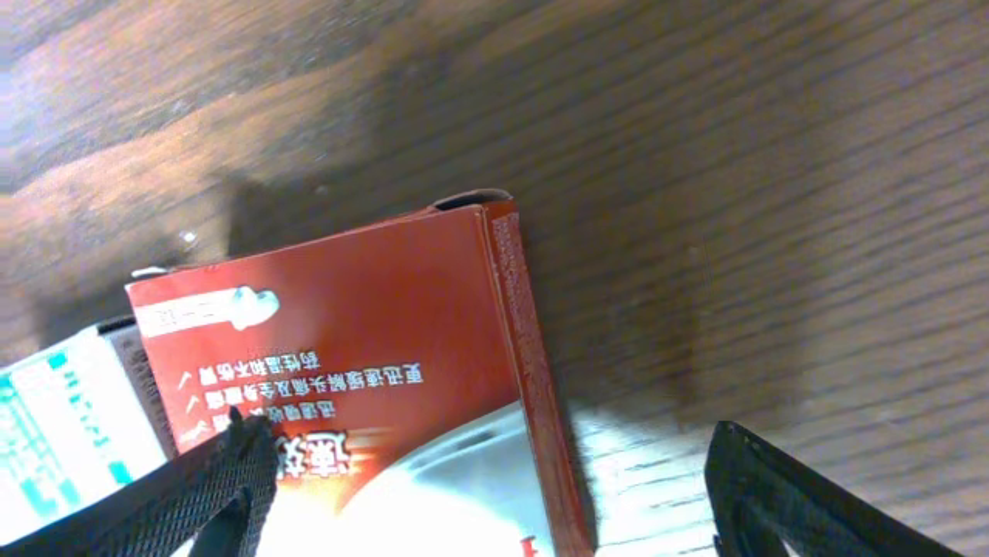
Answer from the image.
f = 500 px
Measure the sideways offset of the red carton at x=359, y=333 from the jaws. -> Left by 2.3 cm.
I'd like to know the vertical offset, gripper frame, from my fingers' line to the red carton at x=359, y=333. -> Up by 2.6 cm.
